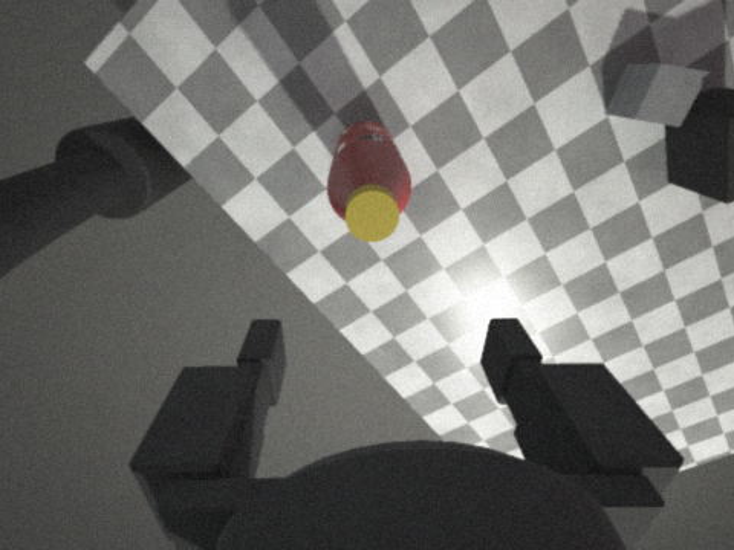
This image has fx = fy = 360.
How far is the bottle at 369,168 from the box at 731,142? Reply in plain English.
Looks like 300 mm.
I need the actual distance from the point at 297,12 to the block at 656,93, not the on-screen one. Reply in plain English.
304 mm
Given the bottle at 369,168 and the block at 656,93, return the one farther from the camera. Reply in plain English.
That would be the block.
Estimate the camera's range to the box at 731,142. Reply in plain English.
I'd estimate 300 mm.
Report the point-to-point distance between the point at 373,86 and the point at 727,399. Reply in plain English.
I'd say 664 mm.
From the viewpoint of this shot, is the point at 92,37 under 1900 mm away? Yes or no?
yes
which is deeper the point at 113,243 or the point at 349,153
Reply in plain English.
Looks like the point at 113,243.
